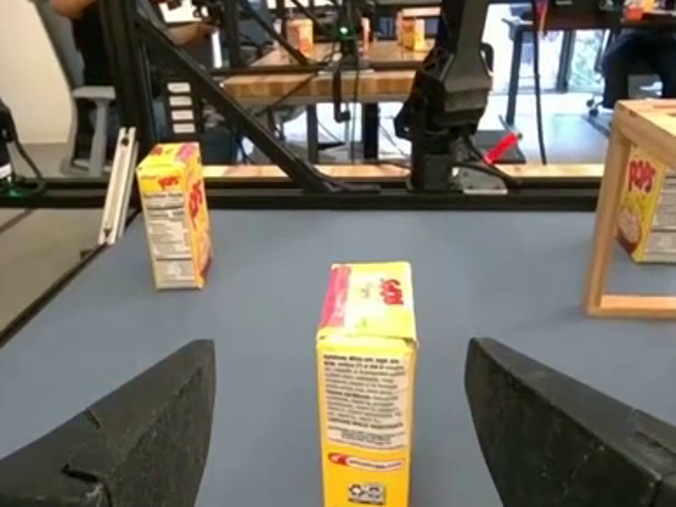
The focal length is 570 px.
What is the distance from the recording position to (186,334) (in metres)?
0.463

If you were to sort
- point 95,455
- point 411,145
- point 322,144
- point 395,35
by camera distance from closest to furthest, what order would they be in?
1. point 95,455
2. point 411,145
3. point 395,35
4. point 322,144

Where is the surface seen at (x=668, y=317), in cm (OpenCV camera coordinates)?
(26.8, 5.2, 47.3)

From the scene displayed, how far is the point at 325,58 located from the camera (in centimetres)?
185.5

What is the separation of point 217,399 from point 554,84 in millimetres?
4589

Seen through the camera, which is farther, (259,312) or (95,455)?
(259,312)

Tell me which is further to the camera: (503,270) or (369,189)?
(369,189)

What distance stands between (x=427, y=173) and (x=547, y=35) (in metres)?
4.035

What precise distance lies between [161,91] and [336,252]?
311mm

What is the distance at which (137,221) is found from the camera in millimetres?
698

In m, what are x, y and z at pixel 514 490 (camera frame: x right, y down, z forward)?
(0.028, 0.038, 0.090)

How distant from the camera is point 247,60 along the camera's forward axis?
1959 mm

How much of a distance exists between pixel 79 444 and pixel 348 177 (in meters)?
0.716

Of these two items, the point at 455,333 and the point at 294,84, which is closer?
the point at 455,333

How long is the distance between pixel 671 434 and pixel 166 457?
2.51 inches

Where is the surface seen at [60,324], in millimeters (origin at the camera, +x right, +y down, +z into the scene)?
(-246, 62, 481)

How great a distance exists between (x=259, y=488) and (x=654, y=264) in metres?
0.440

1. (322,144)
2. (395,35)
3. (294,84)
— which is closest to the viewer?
(294,84)

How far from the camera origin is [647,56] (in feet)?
12.415

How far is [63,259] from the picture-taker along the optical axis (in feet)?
8.498

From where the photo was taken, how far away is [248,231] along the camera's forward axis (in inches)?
25.96

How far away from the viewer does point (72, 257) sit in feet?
8.549

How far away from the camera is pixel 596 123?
4056mm
